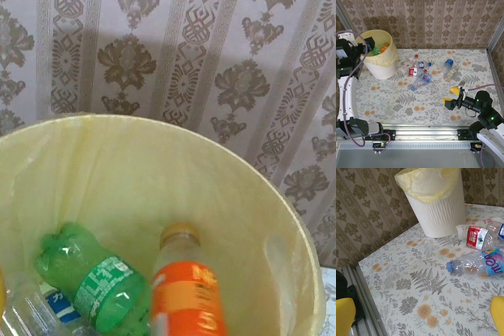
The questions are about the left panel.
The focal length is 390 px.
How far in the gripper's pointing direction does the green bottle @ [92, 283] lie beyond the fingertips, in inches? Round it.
Something like 7 in.
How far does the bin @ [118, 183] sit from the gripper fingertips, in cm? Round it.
Distance is 31 cm.
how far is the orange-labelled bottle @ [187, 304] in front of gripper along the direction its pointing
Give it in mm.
Roughly 139 mm.
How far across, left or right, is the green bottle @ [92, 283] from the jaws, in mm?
Roughly 90 mm to the left for the green bottle @ [92, 283].
